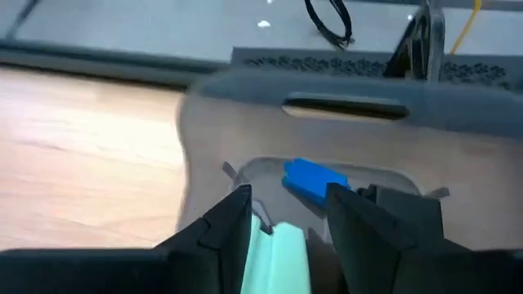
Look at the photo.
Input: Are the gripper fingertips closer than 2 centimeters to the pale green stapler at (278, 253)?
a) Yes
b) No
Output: b)
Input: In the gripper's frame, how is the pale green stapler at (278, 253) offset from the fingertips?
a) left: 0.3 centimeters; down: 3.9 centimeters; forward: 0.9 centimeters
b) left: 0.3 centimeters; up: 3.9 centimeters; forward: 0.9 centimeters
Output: a)
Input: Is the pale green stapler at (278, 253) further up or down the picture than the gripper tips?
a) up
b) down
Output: b)
